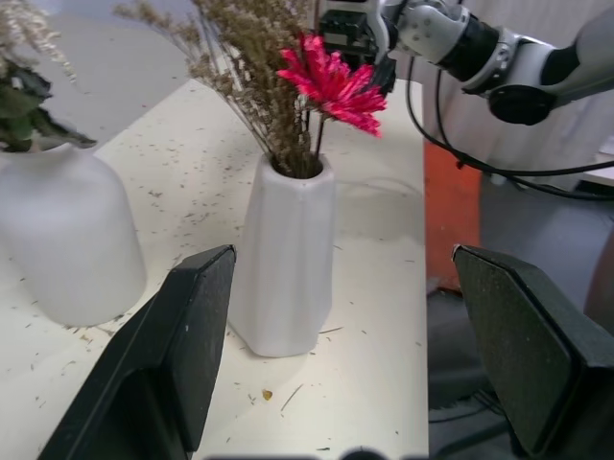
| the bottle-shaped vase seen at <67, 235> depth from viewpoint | 216 mm |
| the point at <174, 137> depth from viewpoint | 478 mm |
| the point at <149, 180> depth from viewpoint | 403 mm |
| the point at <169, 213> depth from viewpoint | 368 mm |
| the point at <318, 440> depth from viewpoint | 232 mm |
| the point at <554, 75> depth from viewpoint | 333 mm |
